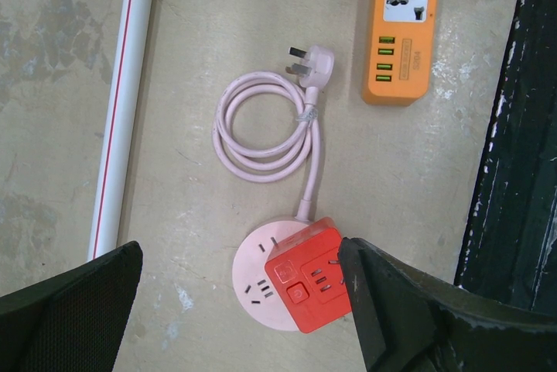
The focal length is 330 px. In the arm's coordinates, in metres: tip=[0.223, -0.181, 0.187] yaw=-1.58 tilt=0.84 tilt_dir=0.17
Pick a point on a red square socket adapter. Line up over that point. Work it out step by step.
Red square socket adapter: at (303, 269)
Going straight down, the gripper lands at: (288, 210)
Error right in the image: about 0.020 m
Error up in the image: about -0.034 m
Image right, in the arm's axes = (cos(yaw), sin(yaw)) = (cos(-1.58), sin(-1.58)) = (-0.009, -1.000)
Image up, in the arm's axes = (-sin(yaw), cos(yaw)) = (1.000, -0.009)
Move = error right * image right + error up * image up = 0.020 * (-0.009, -1.000) + (-0.034) * (1.000, -0.009) = (-0.034, -0.020) m
New position = tip + move = (0.223, -0.181) + (-0.034, -0.020) = (0.189, -0.201) m
Distance to move = sqrt((-0.034)^2 + (-0.020)^2) = 0.039 m
Lined up before the move (within 0.02 m)? 0.039 >= 0.02, so no
